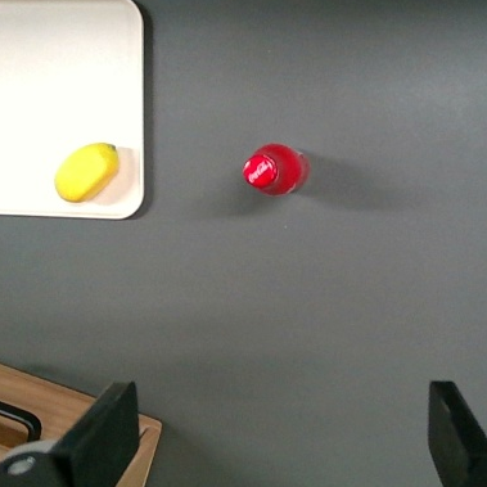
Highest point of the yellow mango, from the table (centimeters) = 5.1
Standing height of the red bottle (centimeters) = 15.5
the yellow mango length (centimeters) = 8.3
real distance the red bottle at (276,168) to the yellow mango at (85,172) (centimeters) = 25.5
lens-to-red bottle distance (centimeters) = 44.8
